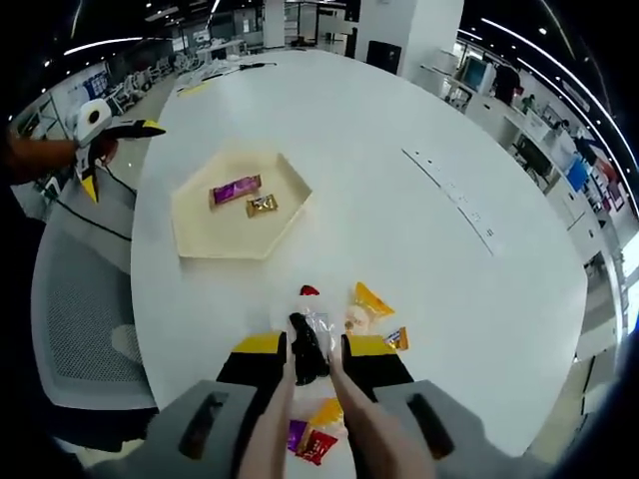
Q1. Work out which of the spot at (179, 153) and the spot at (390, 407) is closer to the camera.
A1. the spot at (390, 407)

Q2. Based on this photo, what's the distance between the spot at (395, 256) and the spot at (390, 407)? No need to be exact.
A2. 24 cm

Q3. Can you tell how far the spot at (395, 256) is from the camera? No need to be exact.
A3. 27 cm

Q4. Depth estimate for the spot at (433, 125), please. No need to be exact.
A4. 51 cm

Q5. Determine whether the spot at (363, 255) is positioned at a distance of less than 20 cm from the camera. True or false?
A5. false

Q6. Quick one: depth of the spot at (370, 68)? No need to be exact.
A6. 89 cm

